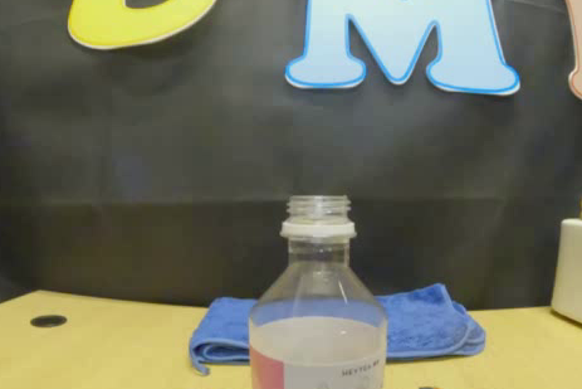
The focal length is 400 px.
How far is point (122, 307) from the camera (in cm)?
61.5
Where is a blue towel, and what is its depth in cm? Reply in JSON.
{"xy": [433, 331], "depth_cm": 45.8}
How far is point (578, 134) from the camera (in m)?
0.577
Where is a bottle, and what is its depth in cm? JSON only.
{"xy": [316, 321], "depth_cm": 15.4}
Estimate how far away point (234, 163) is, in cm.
59.0
